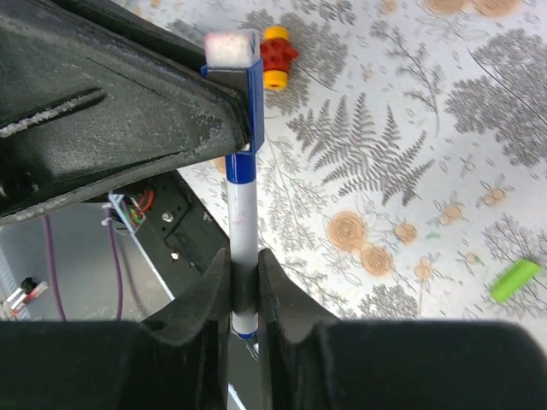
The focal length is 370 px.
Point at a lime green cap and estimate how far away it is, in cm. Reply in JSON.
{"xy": [524, 269], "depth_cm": 29.1}
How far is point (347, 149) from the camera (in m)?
0.38
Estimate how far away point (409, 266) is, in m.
0.35
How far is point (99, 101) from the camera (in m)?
0.09
